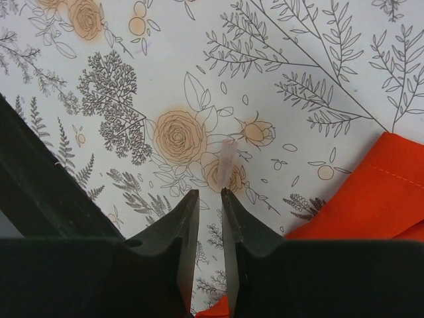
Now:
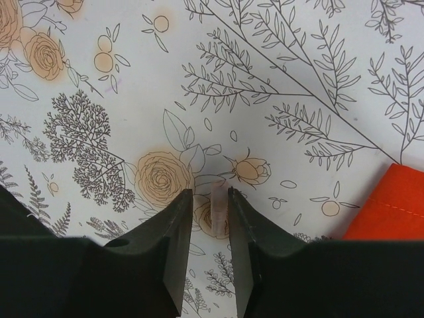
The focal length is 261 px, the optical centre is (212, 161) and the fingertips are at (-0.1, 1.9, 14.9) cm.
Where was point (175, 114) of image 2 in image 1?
[196, 77]
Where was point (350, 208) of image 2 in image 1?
[342, 173]
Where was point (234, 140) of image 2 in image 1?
[246, 103]
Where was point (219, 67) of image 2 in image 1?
[239, 36]
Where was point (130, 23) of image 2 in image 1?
out of view
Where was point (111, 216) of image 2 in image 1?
[129, 169]
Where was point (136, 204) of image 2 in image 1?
[152, 158]
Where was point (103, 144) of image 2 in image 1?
[129, 101]
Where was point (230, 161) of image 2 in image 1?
[240, 123]
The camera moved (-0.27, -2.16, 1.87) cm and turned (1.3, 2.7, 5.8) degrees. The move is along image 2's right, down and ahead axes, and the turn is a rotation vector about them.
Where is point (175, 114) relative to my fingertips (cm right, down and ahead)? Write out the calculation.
Same point in image 1: (196, 77)
Lens distortion: small
Corrected for the turn = (196, 77) rotated by (-1.3, -2.7, -5.8) degrees = (176, 86)
Parallax in y = 86 - 114 = -28 px
Pixels from centre = 86 - 161 = -75 px
Depth = (focal length * move down - pixels from centre * move ahead) / parallax = (261 * (-2.16) - (-75) * 1.87) / (-28) = (-563.76 - (-140.25)) / (-28) = -423.51 / (-28) = 15.1 cm
Right of the camera = (x - centre x) * depth / focal length = (175 - 212) * 15.1 / 261 = -2.1 cm
Down from the camera = (y - centre y) * depth / focal length = (114 - 161) * 15.1 / 261 = -2.7 cm
From the fingertips = (right, down, depth) - fingertips = (-2.1, -2.7, 15.1) - (-0.1, 1.9, 14.9) = (-2.0, -4.6, 0.2) cm
Between the fingers? no
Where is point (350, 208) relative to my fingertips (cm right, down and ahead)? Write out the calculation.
Same point in image 1: (342, 173)
Lens distortion: small
Corrected for the turn = (342, 173) rotated by (-1.3, -2.7, -5.8) degrees = (328, 166)
Parallax in y = 166 - 208 = -42 px
Pixels from centre = 166 - 161 = 5 px
Depth = (focal length * move down - pixels from centre * move ahead) / parallax = (261 * (-2.16) - 5 * 1.87) / (-42) = (-563.76 - 9.35) / (-42) = -573.11 / (-42) = 13.6 cm
Right of the camera = (x - centre x) * depth / focal length = (350 - 212) * 13.6 / 261 = 7.2 cm
Down from the camera = (y - centre y) * depth / focal length = (208 - 161) * 13.6 / 261 = 2.4 cm
From the fingertips = (right, down, depth) - fingertips = (7.2, 2.4, 13.6) - (-0.1, 1.9, 14.9) = (7.3, 0.5, -1.3) cm
Between the fingers? no
